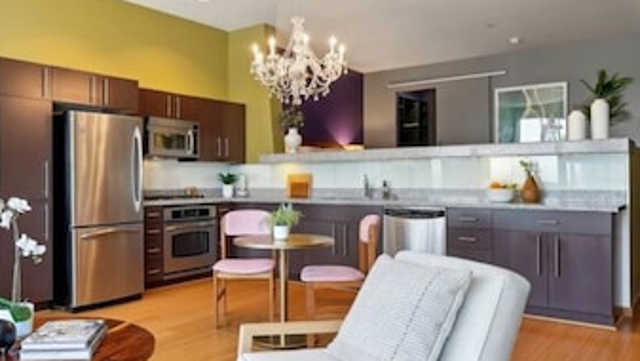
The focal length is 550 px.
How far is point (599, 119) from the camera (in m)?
4.84
